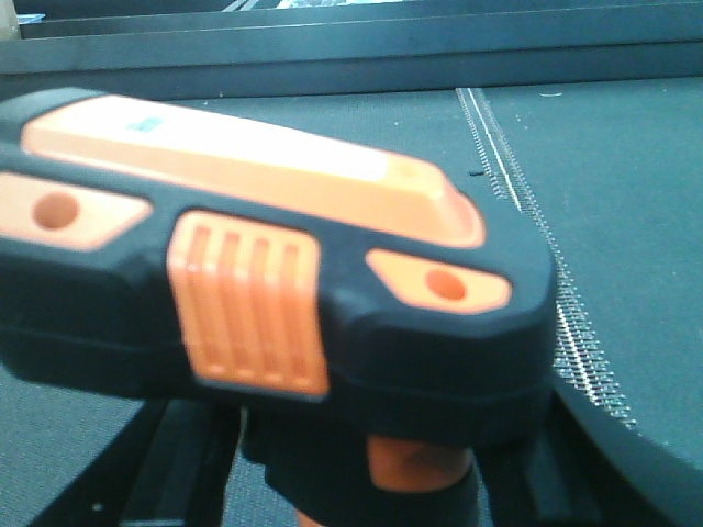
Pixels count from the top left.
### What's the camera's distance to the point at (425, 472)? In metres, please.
0.093 m.

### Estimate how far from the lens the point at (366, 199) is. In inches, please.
The point at (366, 199) sits about 3.0 in away.

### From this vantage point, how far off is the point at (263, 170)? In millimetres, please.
Roughly 76 mm from the viewpoint.

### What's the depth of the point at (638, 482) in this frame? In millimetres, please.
It's roughly 67 mm from the lens.

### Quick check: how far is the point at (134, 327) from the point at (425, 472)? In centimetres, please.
Looks like 5.5 cm.

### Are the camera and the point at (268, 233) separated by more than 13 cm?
no

